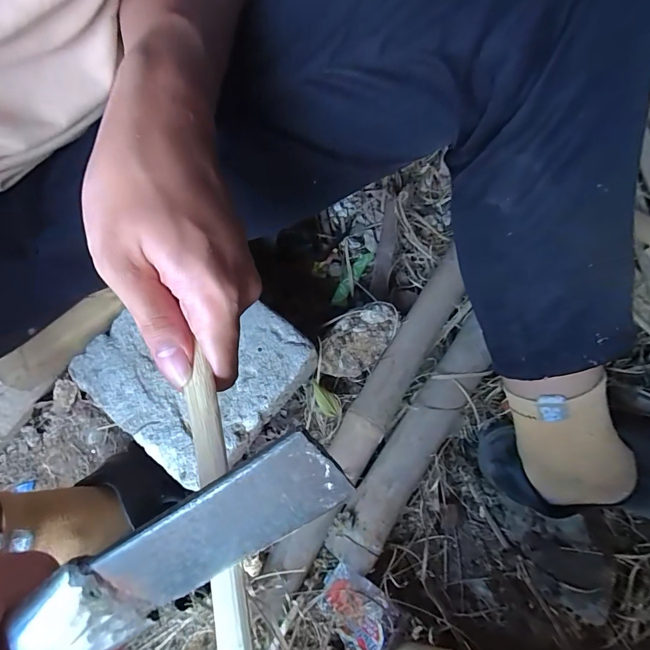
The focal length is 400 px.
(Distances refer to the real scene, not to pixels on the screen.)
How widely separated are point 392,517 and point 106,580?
1.124 ft

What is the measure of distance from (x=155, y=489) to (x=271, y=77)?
394 millimetres

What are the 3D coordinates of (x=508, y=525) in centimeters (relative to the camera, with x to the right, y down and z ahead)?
(21.8, 24.2, 47.5)

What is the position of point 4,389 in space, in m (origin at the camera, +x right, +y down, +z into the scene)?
(-0.393, 0.080, 0.451)

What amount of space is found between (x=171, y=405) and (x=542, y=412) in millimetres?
361

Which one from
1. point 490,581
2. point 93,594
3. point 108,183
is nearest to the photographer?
point 93,594

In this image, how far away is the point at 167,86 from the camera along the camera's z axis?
0.176m

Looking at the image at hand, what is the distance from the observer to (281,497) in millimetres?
127

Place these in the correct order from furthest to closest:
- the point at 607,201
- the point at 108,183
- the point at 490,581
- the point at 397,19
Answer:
the point at 490,581 > the point at 607,201 > the point at 397,19 > the point at 108,183

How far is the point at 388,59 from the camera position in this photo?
25.0cm

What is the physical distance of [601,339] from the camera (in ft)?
1.108

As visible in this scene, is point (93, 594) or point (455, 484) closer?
point (93, 594)

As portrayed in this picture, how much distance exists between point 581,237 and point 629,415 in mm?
299

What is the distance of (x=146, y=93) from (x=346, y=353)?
0.352 metres

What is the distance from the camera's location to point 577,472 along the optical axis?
0.404m

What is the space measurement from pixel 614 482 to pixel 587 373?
0.440 ft

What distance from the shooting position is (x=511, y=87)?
26.1 centimetres

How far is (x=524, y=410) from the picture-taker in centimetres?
40.1

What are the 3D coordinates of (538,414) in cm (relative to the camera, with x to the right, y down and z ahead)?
(20.3, 8.8, 39.2)

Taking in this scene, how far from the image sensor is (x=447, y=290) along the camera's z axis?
0.524 meters

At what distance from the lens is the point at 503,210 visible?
1.038ft

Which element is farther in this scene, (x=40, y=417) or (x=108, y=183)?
(x=40, y=417)

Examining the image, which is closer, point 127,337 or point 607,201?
point 607,201
